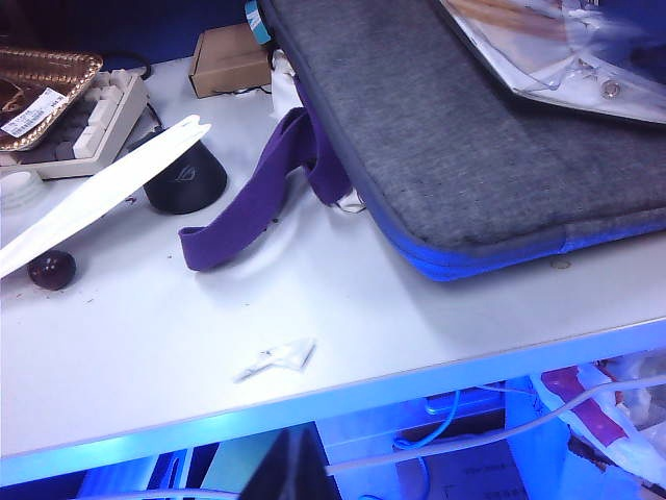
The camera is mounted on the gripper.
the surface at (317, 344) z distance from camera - 26.1 centimetres
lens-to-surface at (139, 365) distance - 27.1 centimetres
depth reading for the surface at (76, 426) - 24.7 centimetres
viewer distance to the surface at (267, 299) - 29.3 centimetres
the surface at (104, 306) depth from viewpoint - 31.2 centimetres
